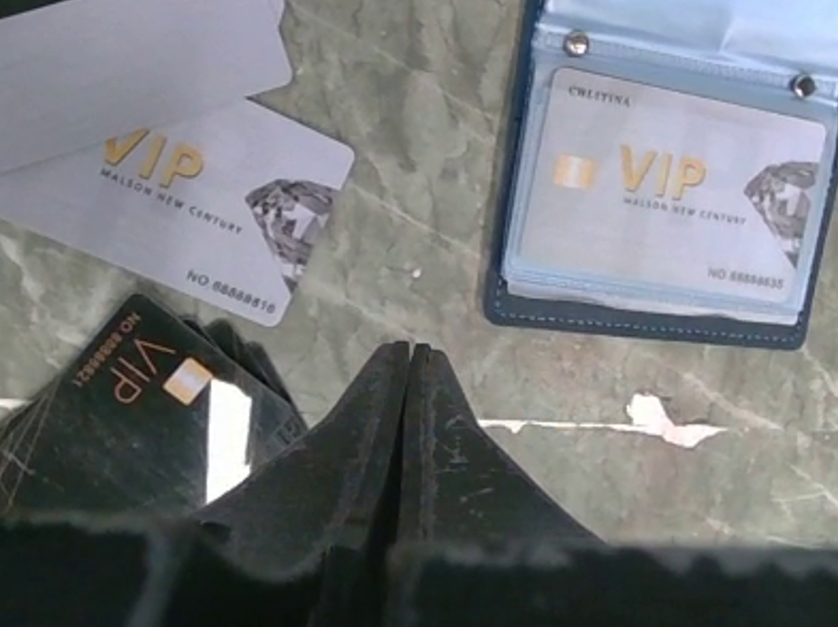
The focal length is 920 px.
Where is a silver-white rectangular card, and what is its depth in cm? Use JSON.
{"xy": [677, 173], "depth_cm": 26.0}
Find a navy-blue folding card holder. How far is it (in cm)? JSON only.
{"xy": [745, 39], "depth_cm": 26.2}
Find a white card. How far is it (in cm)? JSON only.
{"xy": [86, 20], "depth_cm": 23.0}
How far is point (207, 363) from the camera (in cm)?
24.9
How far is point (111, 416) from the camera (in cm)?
24.7
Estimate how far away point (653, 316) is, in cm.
27.3
